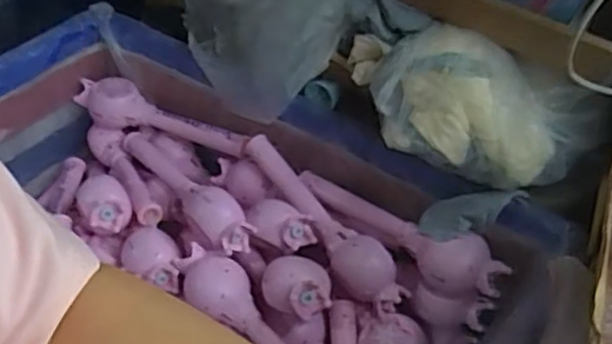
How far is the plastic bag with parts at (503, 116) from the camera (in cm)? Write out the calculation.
Opposite edges: (378, 61), (594, 146)
Real size ≈ 27.3 cm
Apparent size = √((594 - 378)² + (146 - 61)²) = 232 px
Focal length ≈ 680 px
Distance = focal length · real size / apparent size = 680 · 27.3 / 232 = 80.0 cm
